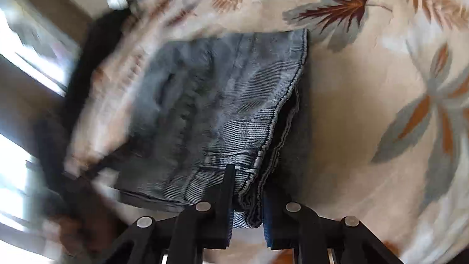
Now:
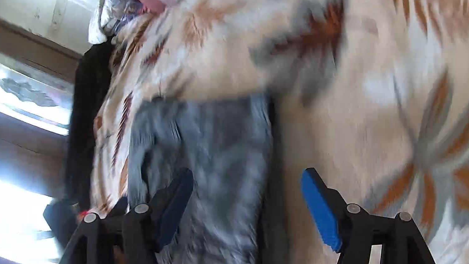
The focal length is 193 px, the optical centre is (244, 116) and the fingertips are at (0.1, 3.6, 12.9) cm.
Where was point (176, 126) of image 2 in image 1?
[207, 50]
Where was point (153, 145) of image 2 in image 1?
[176, 69]
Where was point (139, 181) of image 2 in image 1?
[152, 105]
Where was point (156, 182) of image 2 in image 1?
[176, 97]
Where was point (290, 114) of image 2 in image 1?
[319, 55]
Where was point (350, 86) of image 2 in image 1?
[371, 41]
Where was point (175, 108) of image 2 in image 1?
[207, 39]
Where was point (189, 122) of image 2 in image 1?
[225, 46]
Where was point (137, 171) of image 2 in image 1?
[151, 97]
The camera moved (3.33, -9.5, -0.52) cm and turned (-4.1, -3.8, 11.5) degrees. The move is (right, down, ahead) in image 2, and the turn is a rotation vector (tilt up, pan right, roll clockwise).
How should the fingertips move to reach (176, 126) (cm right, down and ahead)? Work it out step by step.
Match in image 1: (207, 50)
Lens distortion: small
Corrected for the turn = (207, 50) rotated by (4.1, 3.8, -11.5) degrees = (205, 43)
Disparity in y = 43 − 126 = -83 px
Pixels from centre = 43 − 116 = -73 px
Depth = (focal length × move down − pixels from centre × move ahead) / disparity = (193 × (-9.5) − (-73) × (-0.52)) / (-83) = (-1833.5 − 37.96) / (-83) = -1871.46 / (-83) = 22.5 cm
Right of the camera ≈ -8.3 cm
Down from the camera ≈ 1.2 cm
Offset = (right, down, depth) − fingertips = (-8.3, 1.2, 22.5) − (0.1, 3.6, 12.9) = (-8.4, -2.4, 9.6) cm
Is that point where the fingertips would close? no
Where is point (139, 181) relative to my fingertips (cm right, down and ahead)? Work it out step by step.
Match in image 1: (152, 105)
Lens distortion: too large to triangulate
Depth ≈ 20.4 cm
Right of the camera ≈ -13.0 cm
Down from the camera ≈ 8.0 cm
Offset = (right, down, depth) − fingertips = (-13.0, 8.0, 20.4) − (0.1, 3.6, 12.9) = (-13.1, 4.4, 7.5) cm
Is that point where the fingertips would close? no
